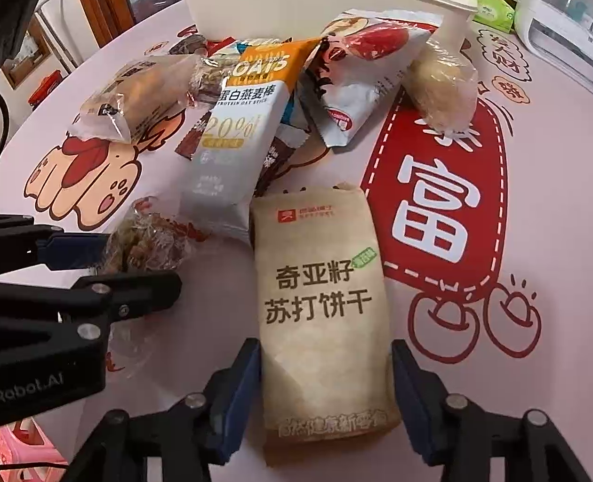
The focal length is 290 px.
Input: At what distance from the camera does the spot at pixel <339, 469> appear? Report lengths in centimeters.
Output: 9.5 cm, roughly.
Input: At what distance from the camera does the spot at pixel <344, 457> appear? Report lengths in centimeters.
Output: The depth is 9.8 cm.
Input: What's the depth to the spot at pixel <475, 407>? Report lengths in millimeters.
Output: It's 61 mm away.
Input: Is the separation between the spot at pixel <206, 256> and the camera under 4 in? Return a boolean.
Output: false
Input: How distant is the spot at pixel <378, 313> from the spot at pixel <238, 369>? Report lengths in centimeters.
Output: About 6.1 cm, straight-line.
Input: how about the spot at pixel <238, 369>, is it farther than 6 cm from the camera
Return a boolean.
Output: true
